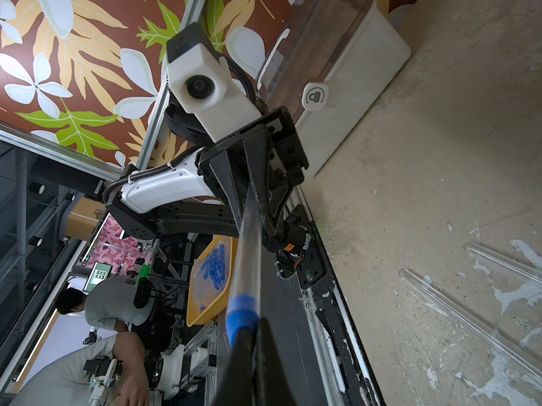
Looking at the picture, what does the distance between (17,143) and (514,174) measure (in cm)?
99.2

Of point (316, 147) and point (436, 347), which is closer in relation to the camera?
point (436, 347)

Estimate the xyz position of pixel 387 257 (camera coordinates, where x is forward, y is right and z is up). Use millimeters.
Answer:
(376, 180, -80)

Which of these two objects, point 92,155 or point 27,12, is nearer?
point 27,12

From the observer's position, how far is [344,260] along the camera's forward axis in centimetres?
44.2

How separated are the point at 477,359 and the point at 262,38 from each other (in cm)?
64.2

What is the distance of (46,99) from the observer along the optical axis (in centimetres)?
52.2

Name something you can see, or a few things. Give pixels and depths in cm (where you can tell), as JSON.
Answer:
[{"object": "tabletop", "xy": [454, 122], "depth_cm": 36.1}, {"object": "blue stopper", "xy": [242, 311], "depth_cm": 9.4}, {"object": "clear test tube", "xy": [245, 253]}]

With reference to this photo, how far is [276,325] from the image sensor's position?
1.744ft

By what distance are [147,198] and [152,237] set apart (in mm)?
97

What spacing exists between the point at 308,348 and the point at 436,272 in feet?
0.83

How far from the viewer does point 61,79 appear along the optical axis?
0.51 m

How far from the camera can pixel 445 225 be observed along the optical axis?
12.78 inches

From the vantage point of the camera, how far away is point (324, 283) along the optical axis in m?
0.46

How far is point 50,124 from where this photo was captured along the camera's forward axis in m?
0.56

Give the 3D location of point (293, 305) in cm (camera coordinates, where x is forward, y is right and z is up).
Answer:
(50.6, 4.7, -20.8)

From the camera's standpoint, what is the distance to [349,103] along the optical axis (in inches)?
19.46

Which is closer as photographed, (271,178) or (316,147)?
(271,178)
